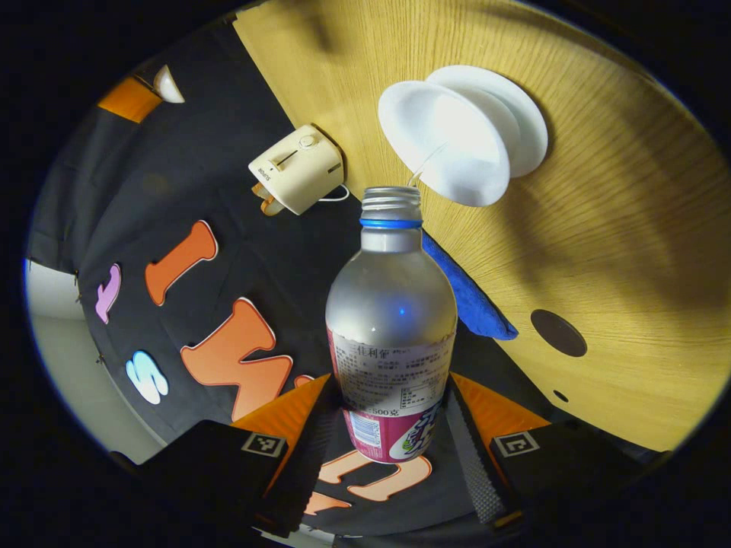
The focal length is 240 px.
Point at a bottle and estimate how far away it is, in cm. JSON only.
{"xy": [391, 309], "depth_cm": 8.7}
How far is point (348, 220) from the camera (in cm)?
52.2
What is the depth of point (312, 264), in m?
0.534
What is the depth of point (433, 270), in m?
0.098
